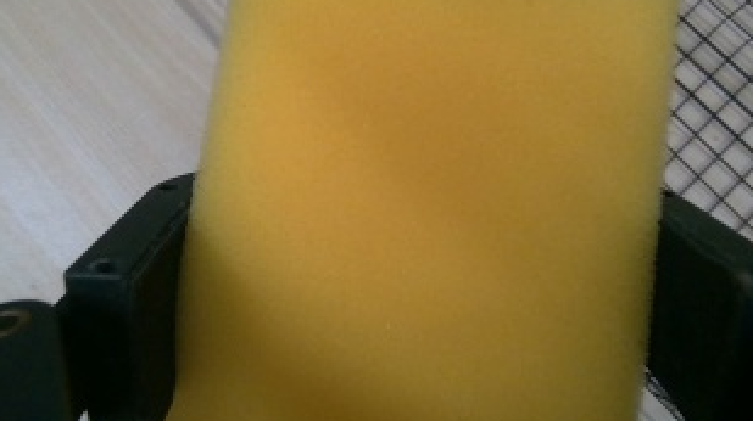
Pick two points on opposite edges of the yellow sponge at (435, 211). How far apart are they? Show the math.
Real size: about 6.3 cm
Endpoints: (197, 183), (656, 237)
Size in pixels = sqrt((656 - 197)^2 + (237 - 183)^2) = 462 px
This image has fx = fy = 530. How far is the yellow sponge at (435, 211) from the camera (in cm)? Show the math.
Depth = focal length * real size / size in pixels = 530 * 6.3 / 462 = 7.2 cm
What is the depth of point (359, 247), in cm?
6.8
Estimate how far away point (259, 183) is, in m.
0.069
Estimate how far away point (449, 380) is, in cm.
6.6
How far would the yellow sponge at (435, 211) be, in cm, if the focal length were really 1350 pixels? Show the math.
Depth = focal length * real size / size in pixels = 1350 * 6.3 / 462 = 18.4 cm
